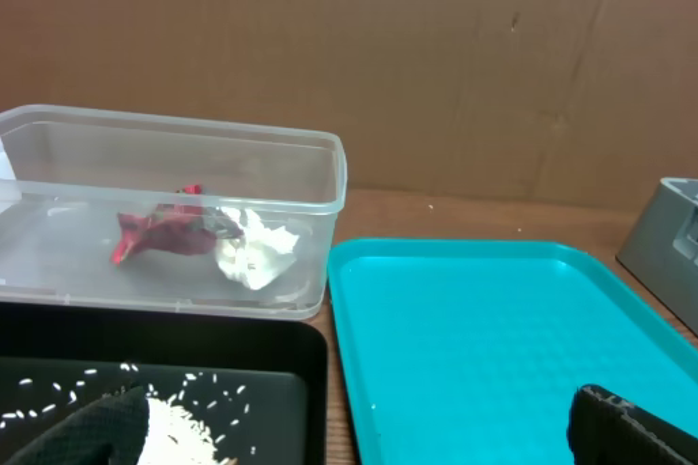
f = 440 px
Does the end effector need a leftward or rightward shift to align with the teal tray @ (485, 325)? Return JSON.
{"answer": "right"}

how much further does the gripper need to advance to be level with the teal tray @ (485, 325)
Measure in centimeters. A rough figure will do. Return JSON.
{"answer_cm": 25}

